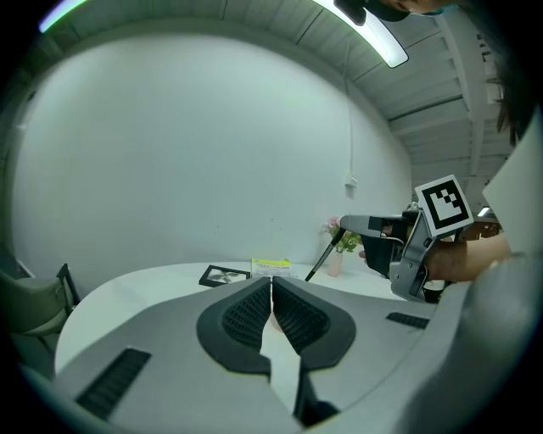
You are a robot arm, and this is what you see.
<question>Compute the depth of the spot at (249, 255) in camera coordinates.</question>
<answer>24.2 inches.</answer>
<question>Tell me if the spot at (249, 208) is beyond 50 inches from the camera. Return a boolean.</question>
<answer>False</answer>
<question>The spot at (277, 296) from the spot at (316, 273), distance?</question>
<answer>24.6 inches.</answer>
